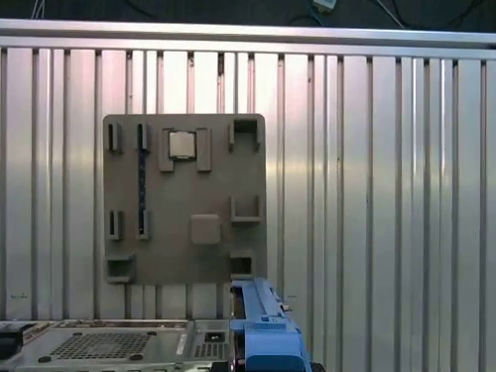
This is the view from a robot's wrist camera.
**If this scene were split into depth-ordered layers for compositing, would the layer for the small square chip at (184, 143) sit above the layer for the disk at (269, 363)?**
No

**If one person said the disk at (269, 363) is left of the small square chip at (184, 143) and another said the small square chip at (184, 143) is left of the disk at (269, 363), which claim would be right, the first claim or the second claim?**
The second claim

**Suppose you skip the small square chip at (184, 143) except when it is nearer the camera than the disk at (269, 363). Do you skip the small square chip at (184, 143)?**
Yes

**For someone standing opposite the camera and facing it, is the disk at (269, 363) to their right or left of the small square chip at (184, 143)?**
Left

